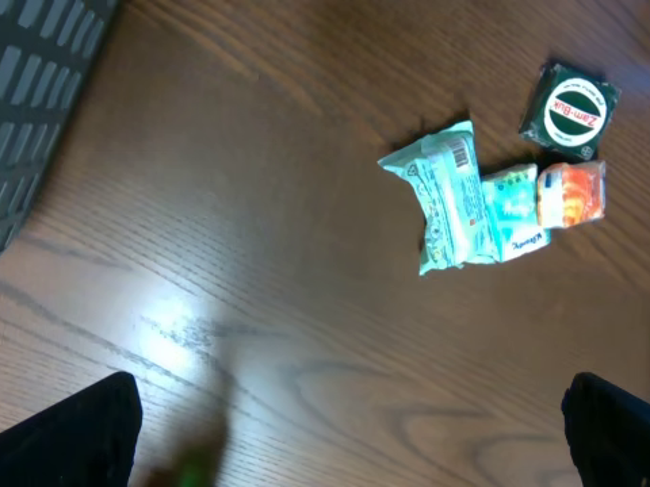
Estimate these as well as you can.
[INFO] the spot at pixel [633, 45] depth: 38 centimetres.
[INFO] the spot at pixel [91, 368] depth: 37 centimetres.
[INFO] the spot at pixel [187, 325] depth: 38 centimetres.
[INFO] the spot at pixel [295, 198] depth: 37 centimetres.
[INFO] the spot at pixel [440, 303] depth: 40 centimetres.
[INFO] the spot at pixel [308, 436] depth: 41 centimetres.
